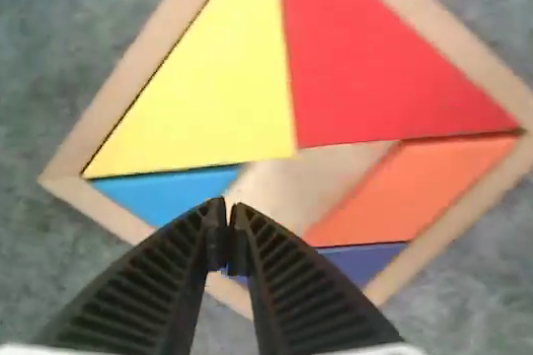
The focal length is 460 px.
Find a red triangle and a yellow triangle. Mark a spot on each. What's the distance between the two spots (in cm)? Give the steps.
Red triangle: pixel (369, 80), depth ≈ 14.8 cm
Yellow triangle: pixel (216, 104), depth ≈ 14.9 cm
Offset in the image plane ≈ 5.0 cm
Depth offset = 14.9 − 14.8 = 0.1 cm
Straight-line distance = √(offset in the image plane² + depth offset²) = √(5.0² + 0.1²) = 5.0 cm
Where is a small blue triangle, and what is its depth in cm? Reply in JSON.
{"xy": [157, 197], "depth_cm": 15.9}
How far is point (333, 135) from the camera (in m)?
0.15
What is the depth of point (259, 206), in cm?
16.4
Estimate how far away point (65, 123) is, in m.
0.15
